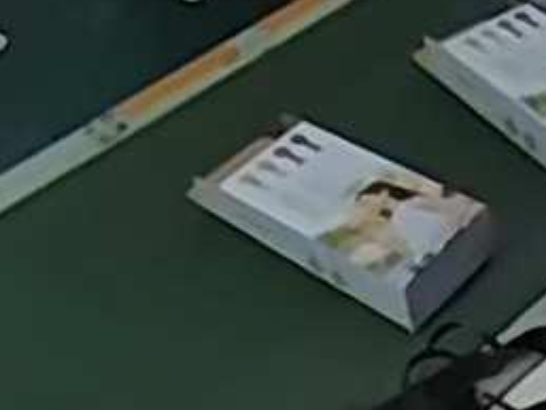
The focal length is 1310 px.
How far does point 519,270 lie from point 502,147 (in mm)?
120

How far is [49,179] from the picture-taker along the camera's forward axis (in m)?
1.082

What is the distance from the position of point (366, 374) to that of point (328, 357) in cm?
3.8

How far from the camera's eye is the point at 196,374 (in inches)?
37.09

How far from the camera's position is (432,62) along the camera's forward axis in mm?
1064

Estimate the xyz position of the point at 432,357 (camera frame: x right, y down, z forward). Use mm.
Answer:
(108, 104, 887)

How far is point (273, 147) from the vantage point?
3.307 ft

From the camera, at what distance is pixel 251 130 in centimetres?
106.3

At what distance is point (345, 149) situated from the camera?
978mm

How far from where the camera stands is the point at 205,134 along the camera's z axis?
1.072 m

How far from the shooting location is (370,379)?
901 millimetres

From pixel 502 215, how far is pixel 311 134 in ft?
0.516

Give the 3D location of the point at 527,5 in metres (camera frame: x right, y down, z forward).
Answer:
(0.212, -0.167, 1.083)

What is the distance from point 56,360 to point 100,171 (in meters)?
0.195

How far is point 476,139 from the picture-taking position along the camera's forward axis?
1066mm

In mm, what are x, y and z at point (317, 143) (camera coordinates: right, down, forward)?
(34, -46, 992)

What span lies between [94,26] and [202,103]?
0.616ft
